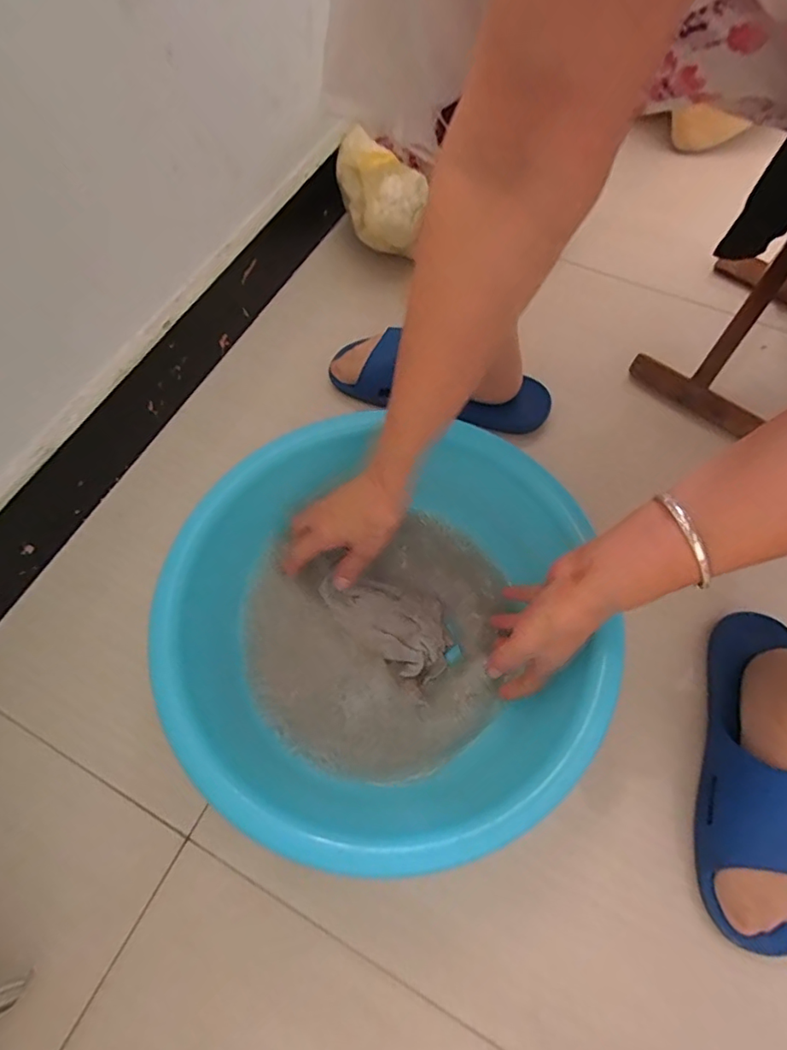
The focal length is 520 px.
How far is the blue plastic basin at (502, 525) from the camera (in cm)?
44.8
